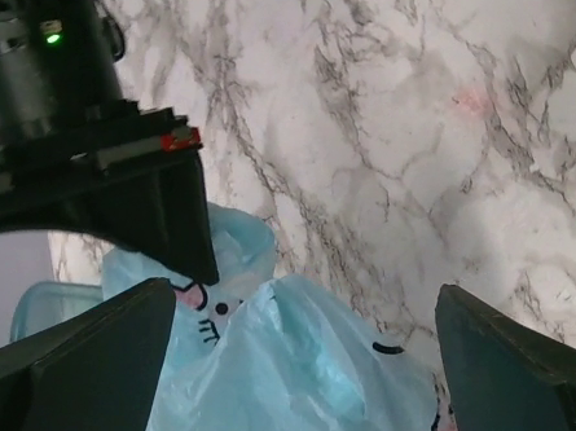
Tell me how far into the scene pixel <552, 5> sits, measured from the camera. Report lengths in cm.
approximately 36.3 centimetres

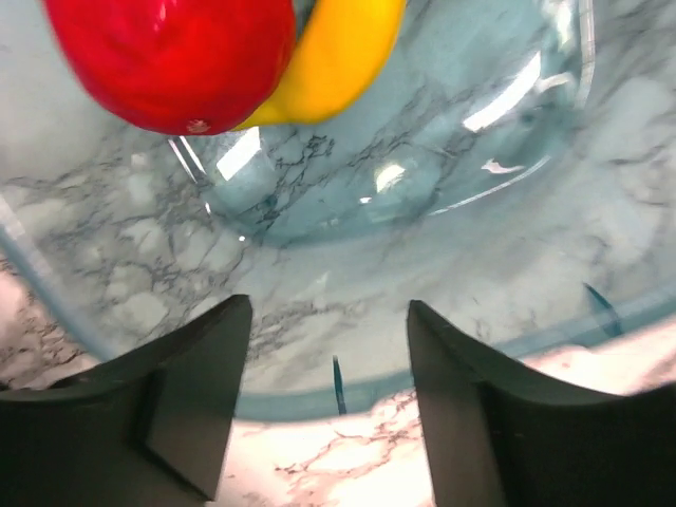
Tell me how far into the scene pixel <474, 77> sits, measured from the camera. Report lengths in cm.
approximately 18.3 centimetres

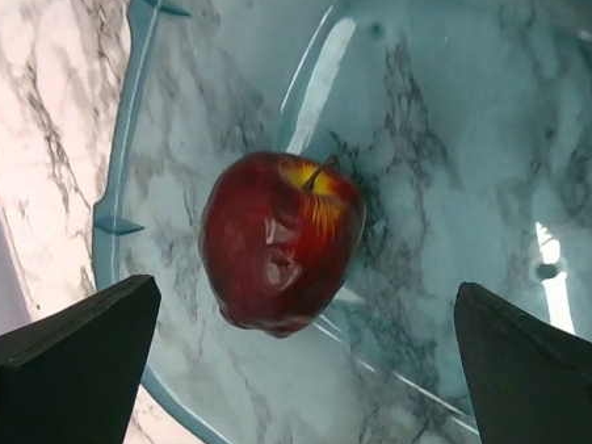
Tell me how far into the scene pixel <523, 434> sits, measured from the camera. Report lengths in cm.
approximately 9.4 centimetres

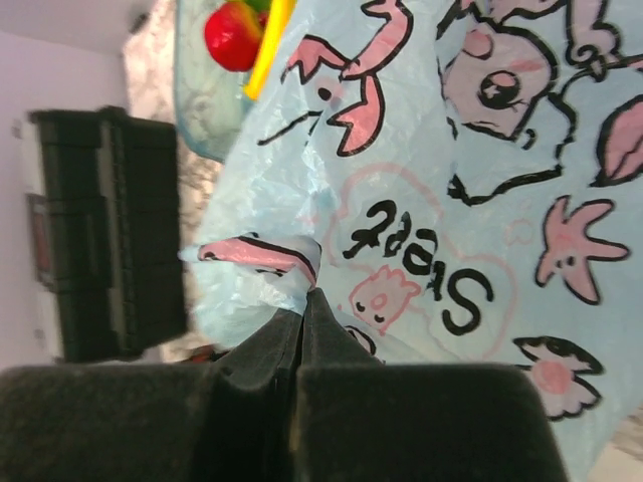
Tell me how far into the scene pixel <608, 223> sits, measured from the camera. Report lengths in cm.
approximately 26.4 centimetres

